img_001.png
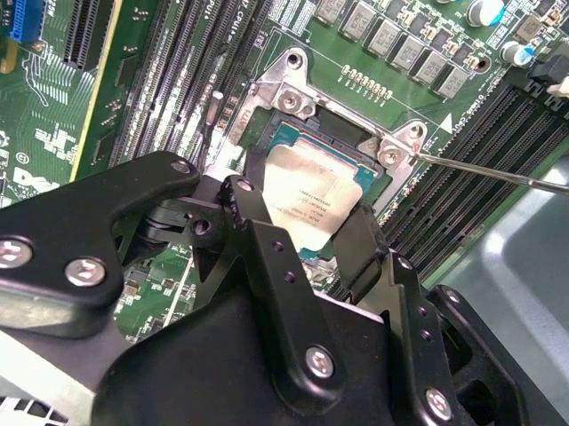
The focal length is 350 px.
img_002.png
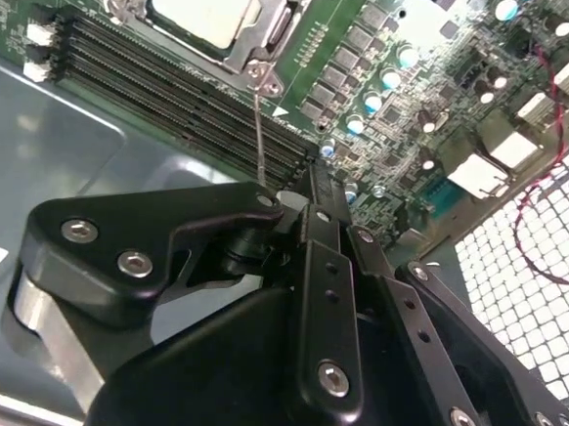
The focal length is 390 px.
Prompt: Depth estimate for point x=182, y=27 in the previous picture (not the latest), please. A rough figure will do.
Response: 12 cm

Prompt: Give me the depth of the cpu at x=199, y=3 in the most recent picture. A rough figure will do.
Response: 17 cm

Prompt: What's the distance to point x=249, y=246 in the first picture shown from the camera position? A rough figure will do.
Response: 9 cm

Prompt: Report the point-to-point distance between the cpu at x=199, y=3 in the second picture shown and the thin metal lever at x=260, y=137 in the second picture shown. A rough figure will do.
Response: 7 cm

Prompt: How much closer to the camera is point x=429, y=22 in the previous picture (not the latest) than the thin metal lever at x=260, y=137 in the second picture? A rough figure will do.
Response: 9 cm

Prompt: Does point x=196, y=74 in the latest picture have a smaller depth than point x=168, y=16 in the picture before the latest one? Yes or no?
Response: No

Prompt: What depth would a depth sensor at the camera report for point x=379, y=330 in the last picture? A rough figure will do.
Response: 9 cm

